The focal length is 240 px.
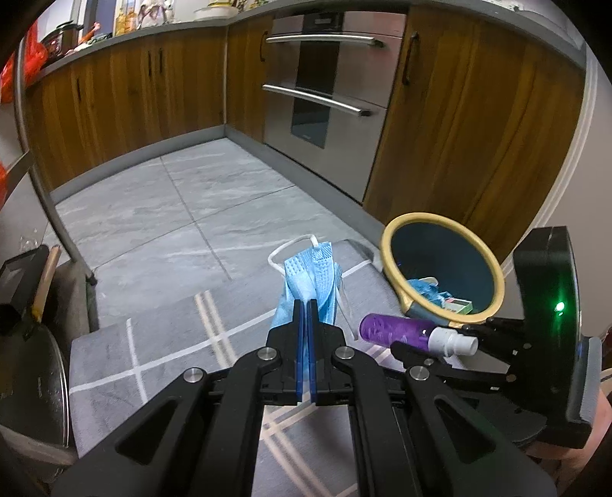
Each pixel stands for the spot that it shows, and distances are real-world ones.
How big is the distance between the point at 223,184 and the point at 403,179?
724 millimetres

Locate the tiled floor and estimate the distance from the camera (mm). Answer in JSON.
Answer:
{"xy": [153, 214], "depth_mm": 772}

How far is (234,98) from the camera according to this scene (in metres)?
1.067

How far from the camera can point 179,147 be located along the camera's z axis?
46.65 inches

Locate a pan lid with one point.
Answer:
[34,382]

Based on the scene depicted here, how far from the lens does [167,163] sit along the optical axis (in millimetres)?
1079

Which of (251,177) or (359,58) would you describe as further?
(251,177)

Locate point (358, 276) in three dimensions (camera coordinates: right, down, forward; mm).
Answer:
(88, 40, 361)

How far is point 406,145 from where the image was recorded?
51.0 centimetres

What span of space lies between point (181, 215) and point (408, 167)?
76.5 centimetres

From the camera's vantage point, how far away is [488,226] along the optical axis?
0.418 m

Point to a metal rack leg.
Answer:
[47,200]

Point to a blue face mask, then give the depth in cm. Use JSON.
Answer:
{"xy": [312, 279], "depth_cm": 14.4}

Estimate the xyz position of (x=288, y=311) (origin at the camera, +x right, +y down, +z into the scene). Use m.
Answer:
(-0.008, 0.034, 0.132)

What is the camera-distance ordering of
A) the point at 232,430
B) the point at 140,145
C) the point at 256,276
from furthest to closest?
the point at 140,145, the point at 256,276, the point at 232,430

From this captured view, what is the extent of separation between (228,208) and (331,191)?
0.379m

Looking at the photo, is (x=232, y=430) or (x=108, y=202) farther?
(x=108, y=202)

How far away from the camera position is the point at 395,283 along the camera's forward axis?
0.329m

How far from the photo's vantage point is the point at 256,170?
3.463 ft

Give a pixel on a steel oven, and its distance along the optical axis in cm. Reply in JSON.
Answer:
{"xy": [325, 95], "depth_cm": 62.8}

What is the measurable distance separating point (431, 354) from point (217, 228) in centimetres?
73.5

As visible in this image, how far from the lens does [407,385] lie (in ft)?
0.201
